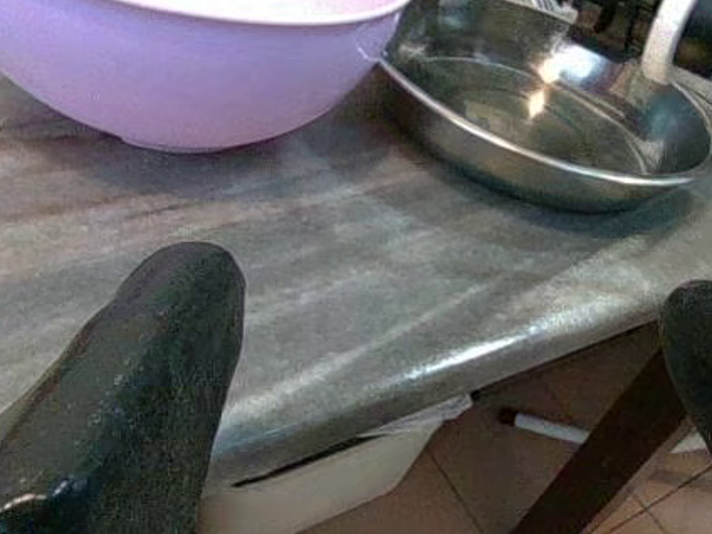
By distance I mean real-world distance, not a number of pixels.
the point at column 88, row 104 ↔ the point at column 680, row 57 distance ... 22cm.
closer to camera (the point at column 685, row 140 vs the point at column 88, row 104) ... The point at column 88, row 104.
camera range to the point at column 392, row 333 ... 18cm.
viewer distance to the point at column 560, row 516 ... 80cm.
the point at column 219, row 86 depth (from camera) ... 18cm.
